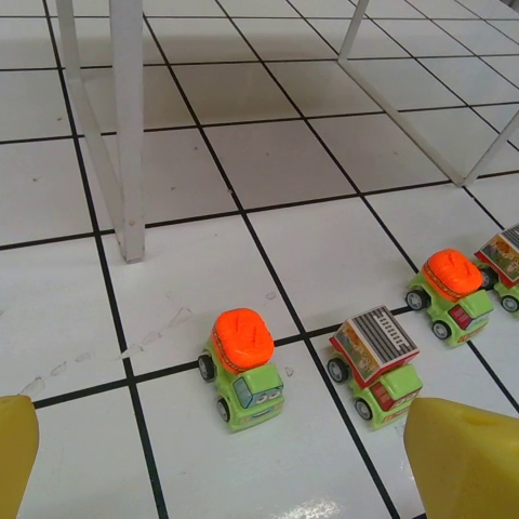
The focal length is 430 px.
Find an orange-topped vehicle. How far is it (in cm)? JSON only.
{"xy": [240, 346], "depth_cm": 19.6}
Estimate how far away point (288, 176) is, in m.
0.331
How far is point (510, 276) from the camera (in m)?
0.268
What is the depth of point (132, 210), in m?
0.223
